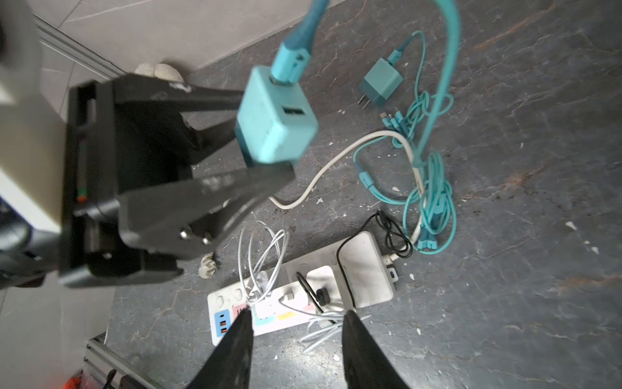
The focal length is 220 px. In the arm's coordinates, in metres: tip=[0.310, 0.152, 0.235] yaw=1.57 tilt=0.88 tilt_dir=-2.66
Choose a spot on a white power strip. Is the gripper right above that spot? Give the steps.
White power strip: at (372, 278)
Where the gripper would land: (375, 281)
Gap right in the picture ≈ -0.002 m
Gap up in the picture ≈ 0.003 m
Picture right, in the arm's axes = (cos(yaw), sin(yaw)) = (cos(1.57), sin(1.57)) = (0.001, 1.000)
Picture up, in the arm's axes = (-sin(yaw), cos(yaw)) = (-1.000, 0.001)
Move = gap right × picture right + gap up × picture up = -0.002 × (0.001, 1.000) + 0.003 × (-1.000, 0.001) = (-0.003, -0.002) m
New position = tip + move = (0.310, 0.152) + (-0.003, -0.002) = (0.307, 0.150) m
Distance to move = √((-0.003)² + (-0.002)²) = 0.004 m
Lined up (within 0.02 m)? 0.004 < 0.02, so yes
